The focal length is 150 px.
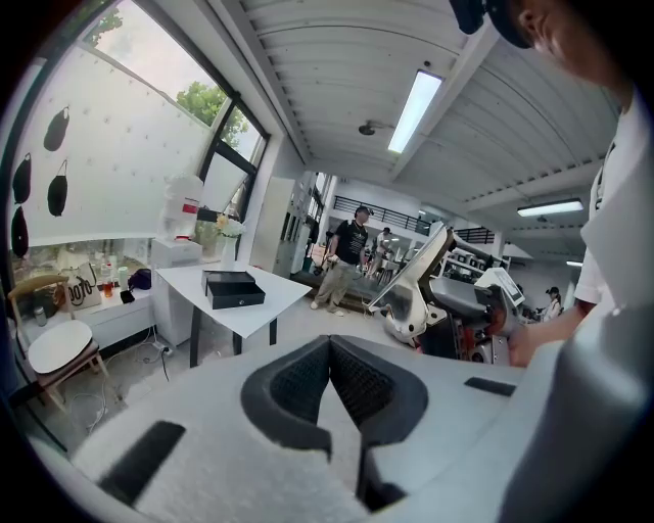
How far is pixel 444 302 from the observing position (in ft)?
0.43

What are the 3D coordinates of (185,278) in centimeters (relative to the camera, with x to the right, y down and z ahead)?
(-75.4, 9.5, 64.8)

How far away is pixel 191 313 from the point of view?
0.72m

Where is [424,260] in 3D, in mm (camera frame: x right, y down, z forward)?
(105, 1, 150)

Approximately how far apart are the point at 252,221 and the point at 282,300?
189.2cm

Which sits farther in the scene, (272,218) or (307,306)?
(307,306)

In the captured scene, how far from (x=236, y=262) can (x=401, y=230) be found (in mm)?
4379

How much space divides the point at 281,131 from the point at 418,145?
6.675ft

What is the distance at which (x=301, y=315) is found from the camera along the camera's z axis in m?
2.19

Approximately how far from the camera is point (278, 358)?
0.247 feet

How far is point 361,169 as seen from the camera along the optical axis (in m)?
3.07

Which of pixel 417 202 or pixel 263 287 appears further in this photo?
pixel 417 202

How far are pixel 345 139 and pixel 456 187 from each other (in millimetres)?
2466

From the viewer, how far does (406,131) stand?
1314 mm

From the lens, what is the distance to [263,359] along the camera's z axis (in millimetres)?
73

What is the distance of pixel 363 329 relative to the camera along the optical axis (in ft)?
7.21

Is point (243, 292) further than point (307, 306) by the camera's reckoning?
No

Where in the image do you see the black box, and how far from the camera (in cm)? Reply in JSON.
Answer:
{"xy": [233, 289], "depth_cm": 67.5}
